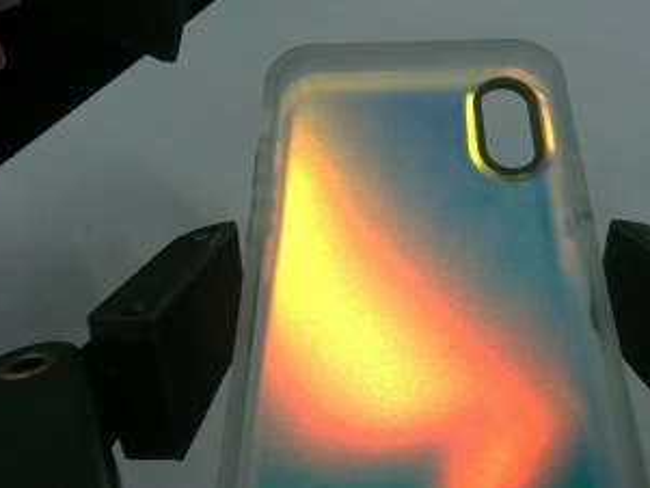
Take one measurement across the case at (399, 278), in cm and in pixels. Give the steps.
True size ~ 6.7 cm
Edges: (245, 278), (603, 278)
Apparent size = 603 - 245 = 358 px
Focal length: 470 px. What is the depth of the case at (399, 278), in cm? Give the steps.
Depth = focal length * true size / apparent size = 470 * 6.7 / 358 = 8.8 cm
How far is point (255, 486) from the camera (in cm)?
7.3
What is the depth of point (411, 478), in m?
0.073
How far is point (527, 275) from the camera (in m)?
0.088
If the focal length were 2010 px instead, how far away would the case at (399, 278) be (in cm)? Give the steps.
Depth = focal length * true size / apparent size = 2010 * 6.7 / 358 = 37.6 cm
